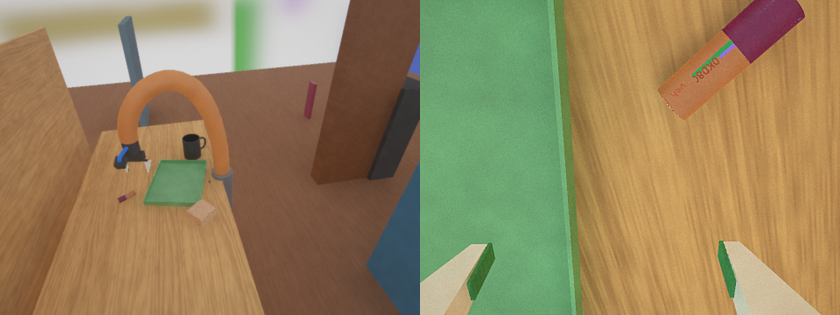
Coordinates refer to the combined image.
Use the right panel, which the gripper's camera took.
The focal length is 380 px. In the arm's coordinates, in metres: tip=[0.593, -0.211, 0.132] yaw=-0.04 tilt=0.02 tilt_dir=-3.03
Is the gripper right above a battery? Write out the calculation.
Battery: pixel (729, 53)
Where the gripper would land: (620, 132)
Gap right in the image ≈ 0.051 m
Gap up in the image ≈ 0.047 m
Image right, in the arm's axes = (cos(yaw), sin(yaw)) = (cos(-0.04), sin(-0.04)) = (0.999, -0.040)
Image up, in the arm's axes = (-sin(yaw), cos(yaw)) = (0.040, 0.999)
Move = gap right × image right + gap up × image up = 0.051 × (0.999, -0.040) + 0.047 × (0.040, 0.999) = (0.053, 0.045) m
New position = tip + move = (0.593, -0.211) + (0.053, 0.045) = (0.646, -0.166) m
Length of the move = √(0.053² + 0.045²) = 0.070 m
Lined up (within 0.02 m)? 0.070 ≥ 0.02, so no
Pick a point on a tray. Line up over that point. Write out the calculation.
Tray: pixel (464, 151)
Where the gripper would land: (620, 132)
Gap right in the image ≈ -0.088 m
Gap up in the image ≈ -0.010 m
Image right, in the arm's axes = (cos(yaw), sin(yaw)) = (cos(-0.04), sin(-0.04)) = (0.999, -0.040)
Image up, in the arm's axes = (-sin(yaw), cos(yaw)) = (0.040, 0.999)
Move = gap right × image right + gap up × image up = -0.088 × (0.999, -0.040) + (-0.010) × (0.040, 0.999) = (-0.088, -0.006) m
New position = tip + move = (0.593, -0.211) + (-0.088, -0.006) = (0.505, -0.217) m
Length of the move = √((-0.088)² + (-0.006)²) = 0.088 m
Lined up already (within 0.02 m)? 0.088 ≥ 0.02, so no
